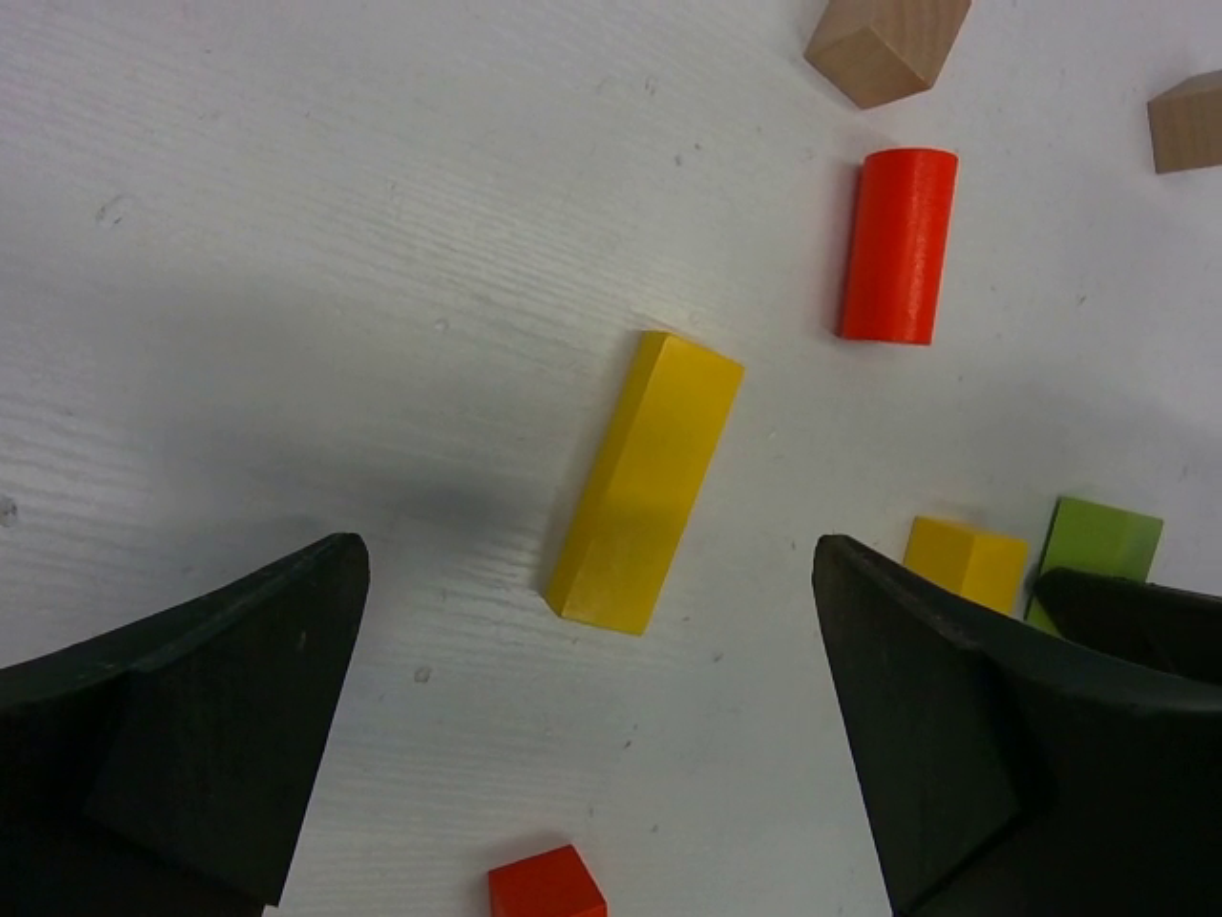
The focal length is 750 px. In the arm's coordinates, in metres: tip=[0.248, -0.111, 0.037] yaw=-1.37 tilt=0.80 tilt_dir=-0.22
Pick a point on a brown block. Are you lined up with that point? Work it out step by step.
Brown block: pixel (884, 42)
Spot straight below the gripper: (521, 541)
Offset right in the picture ≈ 0.082 m
Offset up in the picture ≈ 0.121 m
Picture right, in the arm's axes = (cos(yaw), sin(yaw)) = (cos(-1.37), sin(-1.37)) = (0.199, -0.980)
Picture up, in the arm's axes = (-sin(yaw), cos(yaw)) = (0.980, 0.199)
Move = offset right × picture right + offset up × picture up = 0.082 × (0.199, -0.980) + 0.121 × (0.980, 0.199) = (0.135, -0.056) m
Target = tip + move = (0.248, -0.111) + (0.135, -0.056) = (0.383, -0.167) m
Distance to move = √(0.135² + (-0.056)²) = 0.146 m
Lined up (within 0.02 m)? 0.146 ≥ 0.02, so no
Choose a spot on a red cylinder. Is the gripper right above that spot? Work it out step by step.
Red cylinder: pixel (898, 245)
Spot straight below the gripper: (521, 541)
Offset right in the picture ≈ 0.099 m
Offset up in the picture ≈ 0.077 m
Picture right, in the arm's axes = (cos(yaw), sin(yaw)) = (cos(-1.37), sin(-1.37)) = (0.199, -0.980)
Picture up, in the arm's axes = (-sin(yaw), cos(yaw)) = (0.980, 0.199)
Move = offset right × picture right + offset up × picture up = 0.099 × (0.199, -0.980) + 0.077 × (0.980, 0.199) = (0.095, -0.082) m
Target = tip + move = (0.248, -0.111) + (0.095, -0.082) = (0.343, -0.193) m
Distance to move = √(0.095² + (-0.082)²) = 0.125 m
Lined up (within 0.02 m)? 0.125 ≥ 0.02, so no
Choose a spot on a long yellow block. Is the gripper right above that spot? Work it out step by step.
Long yellow block: pixel (646, 478)
Spot straight below the gripper: (521, 541)
Offset right in the picture ≈ 0.028 m
Offset up in the picture ≈ 0.016 m
Picture right, in the arm's axes = (cos(yaw), sin(yaw)) = (cos(-1.37), sin(-1.37)) = (0.199, -0.980)
Picture up, in the arm's axes = (-sin(yaw), cos(yaw)) = (0.980, 0.199)
Move = offset right × picture right + offset up × picture up = 0.028 × (0.199, -0.980) + 0.016 × (0.980, 0.199) = (0.021, -0.024) m
Target = tip + move = (0.248, -0.111) + (0.021, -0.024) = (0.269, -0.135) m
Distance to move = √(0.021² + (-0.024)²) = 0.032 m
Lined up (within 0.02 m)? 0.032 ≥ 0.02, so no
